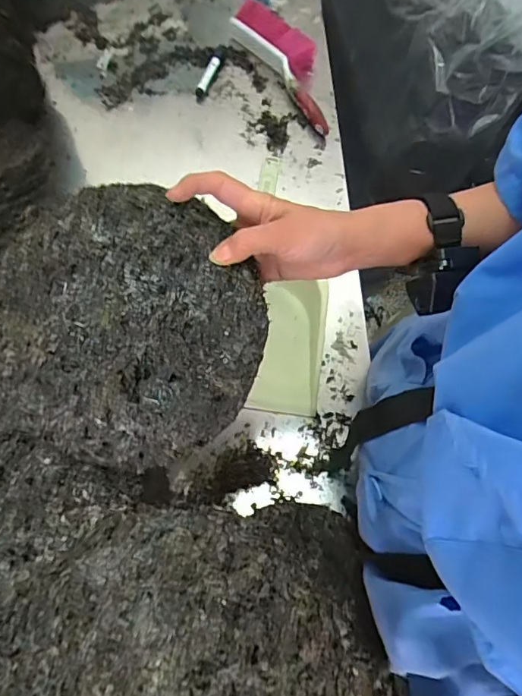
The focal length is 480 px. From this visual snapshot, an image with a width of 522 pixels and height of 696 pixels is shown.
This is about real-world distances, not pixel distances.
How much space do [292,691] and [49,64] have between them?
3.496 ft

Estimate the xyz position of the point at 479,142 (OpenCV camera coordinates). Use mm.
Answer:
(424, -398, 915)

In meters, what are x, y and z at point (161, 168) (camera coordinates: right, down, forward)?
(-0.169, -0.306, 0.807)

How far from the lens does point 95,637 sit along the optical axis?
28.9cm

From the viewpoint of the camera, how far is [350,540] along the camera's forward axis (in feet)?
1.79

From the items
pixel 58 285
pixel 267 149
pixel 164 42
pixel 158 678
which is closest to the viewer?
pixel 158 678

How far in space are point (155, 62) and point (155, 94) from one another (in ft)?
0.31

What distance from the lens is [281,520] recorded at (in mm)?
548

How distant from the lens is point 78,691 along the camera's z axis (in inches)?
10.73

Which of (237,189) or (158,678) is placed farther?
(237,189)

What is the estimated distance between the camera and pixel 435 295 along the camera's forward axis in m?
0.35

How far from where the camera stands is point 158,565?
318 mm

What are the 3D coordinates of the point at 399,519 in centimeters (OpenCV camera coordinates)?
(10.9, 13.4, 38.0)

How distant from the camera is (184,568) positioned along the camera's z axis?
0.32 metres

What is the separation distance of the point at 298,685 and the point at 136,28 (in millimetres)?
1109

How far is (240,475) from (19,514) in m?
0.27

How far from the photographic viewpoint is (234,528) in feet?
1.11

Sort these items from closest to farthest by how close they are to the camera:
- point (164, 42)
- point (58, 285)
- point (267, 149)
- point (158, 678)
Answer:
point (158, 678)
point (58, 285)
point (267, 149)
point (164, 42)

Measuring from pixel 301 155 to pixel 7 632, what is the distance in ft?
2.46

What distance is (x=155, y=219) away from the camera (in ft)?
1.13

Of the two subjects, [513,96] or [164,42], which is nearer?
[513,96]

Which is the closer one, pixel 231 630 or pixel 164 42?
pixel 231 630

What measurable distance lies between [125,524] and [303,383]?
0.35 metres
